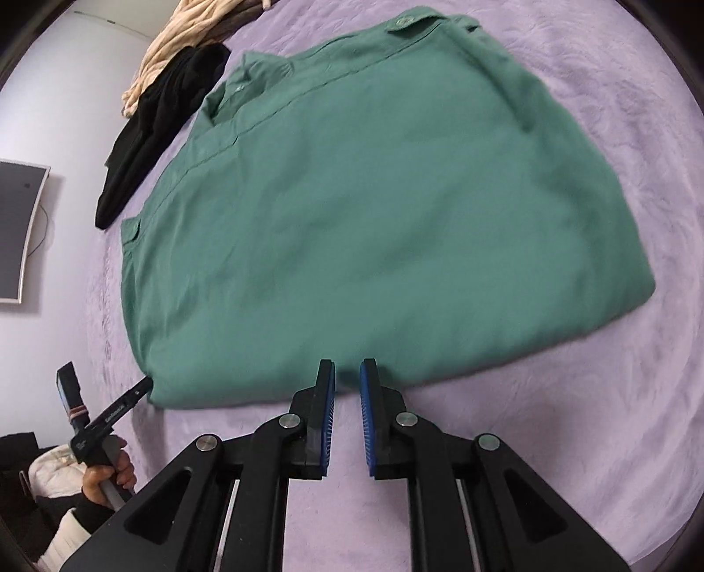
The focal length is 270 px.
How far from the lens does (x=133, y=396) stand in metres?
0.255

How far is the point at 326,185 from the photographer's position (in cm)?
16.7

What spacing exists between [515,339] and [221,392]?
0.206 meters

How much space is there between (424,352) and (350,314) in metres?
0.047

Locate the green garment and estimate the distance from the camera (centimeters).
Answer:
[375, 220], 15.1 centimeters

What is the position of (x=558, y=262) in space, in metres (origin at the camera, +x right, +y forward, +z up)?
(0.114, 0.112, 0.021)

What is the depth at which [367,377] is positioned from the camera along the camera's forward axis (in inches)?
4.37

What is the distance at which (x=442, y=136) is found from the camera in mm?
137

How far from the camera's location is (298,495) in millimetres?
172

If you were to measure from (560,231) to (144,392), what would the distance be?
452mm

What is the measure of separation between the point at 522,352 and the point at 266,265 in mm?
167

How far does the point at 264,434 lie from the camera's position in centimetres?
7.1

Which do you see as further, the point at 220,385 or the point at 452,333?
the point at 220,385

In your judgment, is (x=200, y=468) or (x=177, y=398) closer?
(x=200, y=468)

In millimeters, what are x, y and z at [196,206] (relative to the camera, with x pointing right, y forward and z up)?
(-147, 226, 93)

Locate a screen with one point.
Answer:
[18, 228]

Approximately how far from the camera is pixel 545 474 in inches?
3.94

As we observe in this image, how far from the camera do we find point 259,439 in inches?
2.71

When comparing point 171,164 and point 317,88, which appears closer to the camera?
point 317,88
